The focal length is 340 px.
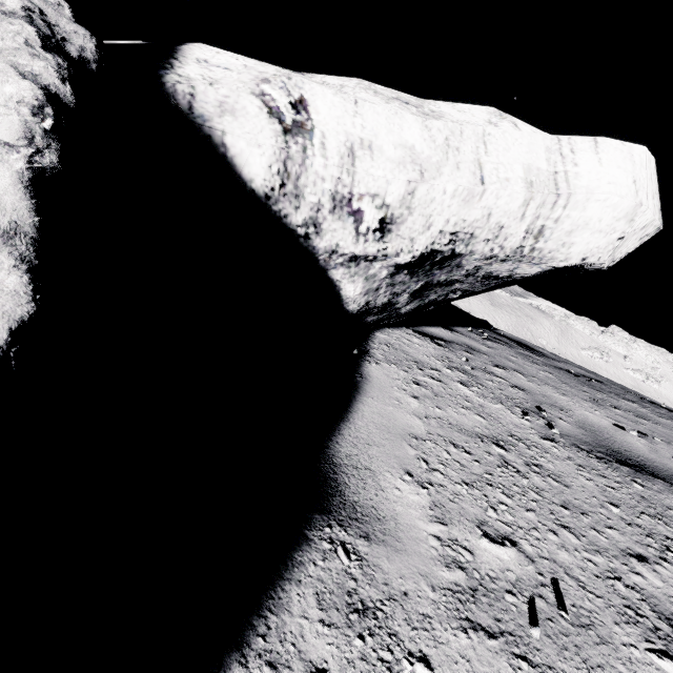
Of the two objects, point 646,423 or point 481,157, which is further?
point 646,423

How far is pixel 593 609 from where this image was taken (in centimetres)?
128

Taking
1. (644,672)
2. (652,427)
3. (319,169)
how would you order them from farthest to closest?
(652,427) → (319,169) → (644,672)

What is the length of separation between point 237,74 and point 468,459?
2.81 metres

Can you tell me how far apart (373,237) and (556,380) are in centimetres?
320

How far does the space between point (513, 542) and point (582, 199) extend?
8.19 ft

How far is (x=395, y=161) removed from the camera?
237cm

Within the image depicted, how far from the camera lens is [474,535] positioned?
1.45 m

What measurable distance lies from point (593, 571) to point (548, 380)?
2.97m

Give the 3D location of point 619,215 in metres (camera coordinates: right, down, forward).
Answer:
(2.23, -0.95, 2.64)

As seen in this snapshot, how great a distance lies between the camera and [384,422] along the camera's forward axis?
2102 millimetres

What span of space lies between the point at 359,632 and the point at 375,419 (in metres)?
1.17

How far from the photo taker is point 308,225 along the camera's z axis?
2.45 metres

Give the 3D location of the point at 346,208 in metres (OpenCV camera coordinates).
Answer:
(0.07, -0.92, 2.41)

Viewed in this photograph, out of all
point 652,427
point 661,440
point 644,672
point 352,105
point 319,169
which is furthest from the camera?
point 652,427

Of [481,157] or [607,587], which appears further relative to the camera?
[481,157]

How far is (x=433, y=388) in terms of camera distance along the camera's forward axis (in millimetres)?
2795

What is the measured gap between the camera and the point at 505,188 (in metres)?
2.51

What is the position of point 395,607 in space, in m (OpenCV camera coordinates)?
(0.19, 0.89, 1.10)

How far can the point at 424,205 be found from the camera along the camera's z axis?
8.12ft

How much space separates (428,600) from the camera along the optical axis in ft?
3.74

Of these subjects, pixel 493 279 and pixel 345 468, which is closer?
pixel 345 468

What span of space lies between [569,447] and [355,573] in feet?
6.88
